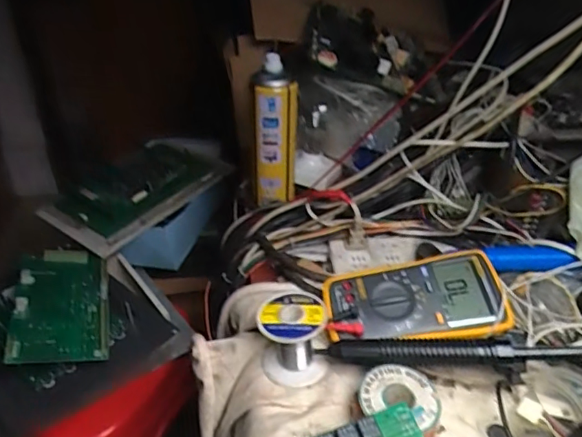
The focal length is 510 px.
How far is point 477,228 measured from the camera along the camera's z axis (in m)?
0.631

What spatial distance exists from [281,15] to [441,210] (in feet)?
1.728

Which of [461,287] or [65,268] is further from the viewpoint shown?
[65,268]

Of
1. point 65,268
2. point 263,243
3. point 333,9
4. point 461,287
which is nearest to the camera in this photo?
point 461,287

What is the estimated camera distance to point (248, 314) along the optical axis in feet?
1.871

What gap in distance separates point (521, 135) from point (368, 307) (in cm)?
31.1

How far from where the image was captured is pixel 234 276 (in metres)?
0.649

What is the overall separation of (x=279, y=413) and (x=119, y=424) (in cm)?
34.0

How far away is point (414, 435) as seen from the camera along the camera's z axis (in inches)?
15.87

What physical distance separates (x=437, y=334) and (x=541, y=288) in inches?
6.33

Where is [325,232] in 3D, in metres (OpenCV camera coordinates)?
(0.045, 0.018, 0.655)

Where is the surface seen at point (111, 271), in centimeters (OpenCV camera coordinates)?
(-29.3, 8.6, 82.6)

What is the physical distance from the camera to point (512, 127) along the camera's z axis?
25.06 inches

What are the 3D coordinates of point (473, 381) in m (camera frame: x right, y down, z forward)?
(0.169, 0.151, 0.476)

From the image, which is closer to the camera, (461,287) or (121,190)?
(461,287)

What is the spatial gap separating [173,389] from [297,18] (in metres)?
0.694

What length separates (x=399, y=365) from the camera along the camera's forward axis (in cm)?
46.2

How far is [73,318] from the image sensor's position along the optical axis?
0.664 meters

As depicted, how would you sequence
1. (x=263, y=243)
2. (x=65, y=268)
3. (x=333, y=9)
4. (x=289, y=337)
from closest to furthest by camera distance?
(x=289, y=337) < (x=263, y=243) < (x=65, y=268) < (x=333, y=9)

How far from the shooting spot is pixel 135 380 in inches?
28.22

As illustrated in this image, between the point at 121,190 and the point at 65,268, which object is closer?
the point at 65,268

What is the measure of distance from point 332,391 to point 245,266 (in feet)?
0.731

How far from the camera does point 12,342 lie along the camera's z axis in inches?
24.02
